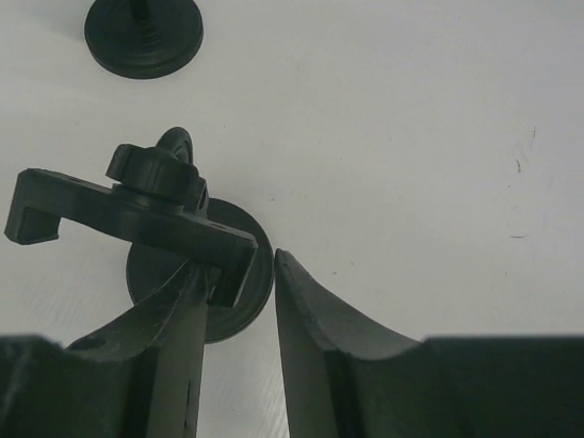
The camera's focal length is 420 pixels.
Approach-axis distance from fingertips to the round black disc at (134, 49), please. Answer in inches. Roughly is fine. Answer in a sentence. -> Moving straight along its axis, the tool tip reaches the level of the round black disc at (134, 49) after 11 inches.
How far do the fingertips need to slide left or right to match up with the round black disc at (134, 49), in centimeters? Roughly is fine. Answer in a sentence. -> Relative to the jaws, the side-to-side position of the round black disc at (134, 49) is 10 centimeters left.
